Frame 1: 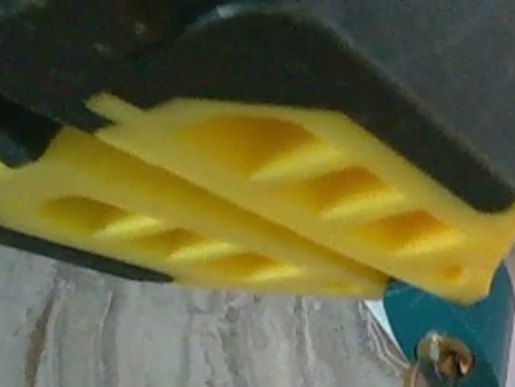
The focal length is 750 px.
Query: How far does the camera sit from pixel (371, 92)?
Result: 0.052 m
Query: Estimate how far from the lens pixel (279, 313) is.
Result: 0.172 m
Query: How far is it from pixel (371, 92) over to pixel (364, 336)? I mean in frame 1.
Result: 0.132 m
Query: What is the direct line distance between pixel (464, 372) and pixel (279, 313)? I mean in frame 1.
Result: 0.077 m
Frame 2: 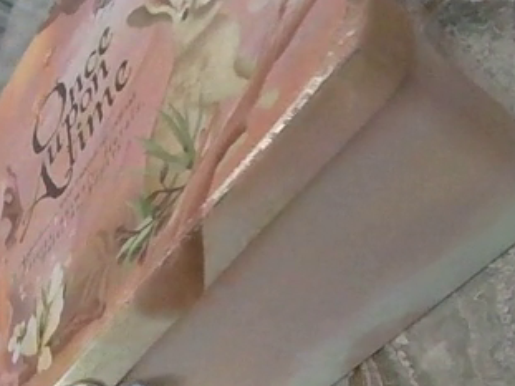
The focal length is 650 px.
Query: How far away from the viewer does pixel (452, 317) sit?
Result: 0.180 m
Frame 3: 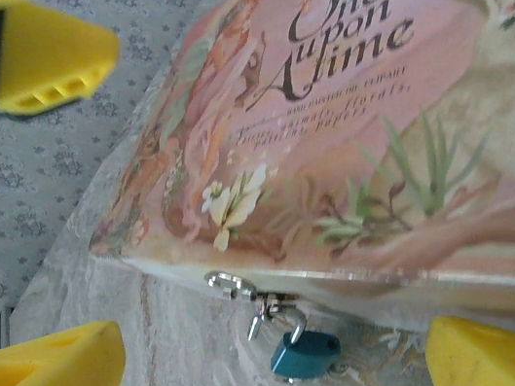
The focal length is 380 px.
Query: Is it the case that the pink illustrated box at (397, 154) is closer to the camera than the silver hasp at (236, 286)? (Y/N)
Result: Y
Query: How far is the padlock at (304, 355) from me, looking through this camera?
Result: 0.154 m
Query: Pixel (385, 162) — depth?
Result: 0.093 m
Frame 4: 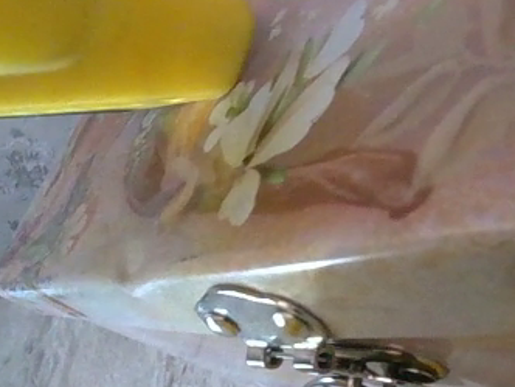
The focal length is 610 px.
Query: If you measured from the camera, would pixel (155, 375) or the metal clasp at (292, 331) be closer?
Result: the metal clasp at (292, 331)
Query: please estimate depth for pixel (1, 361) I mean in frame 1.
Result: 0.146 m
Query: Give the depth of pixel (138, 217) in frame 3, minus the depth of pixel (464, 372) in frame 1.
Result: 0.088 m
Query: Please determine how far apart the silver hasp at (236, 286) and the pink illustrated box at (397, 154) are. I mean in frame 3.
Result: 0.067 m
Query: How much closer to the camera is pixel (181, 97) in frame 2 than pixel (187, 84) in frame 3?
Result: 0.066 m
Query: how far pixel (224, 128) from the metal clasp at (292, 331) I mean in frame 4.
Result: 0.035 m
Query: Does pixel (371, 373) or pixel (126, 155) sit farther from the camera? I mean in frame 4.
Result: pixel (126, 155)
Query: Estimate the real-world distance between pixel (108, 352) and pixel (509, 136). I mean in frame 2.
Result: 0.105 m
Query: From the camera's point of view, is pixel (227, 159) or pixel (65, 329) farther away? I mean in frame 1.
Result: pixel (65, 329)
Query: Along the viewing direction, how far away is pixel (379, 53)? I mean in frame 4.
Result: 0.065 m
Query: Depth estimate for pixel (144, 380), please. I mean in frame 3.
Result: 0.268 m
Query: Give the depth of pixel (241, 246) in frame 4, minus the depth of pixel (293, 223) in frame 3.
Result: -0.038 m
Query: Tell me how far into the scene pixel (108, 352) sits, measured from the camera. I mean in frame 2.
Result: 0.152 m
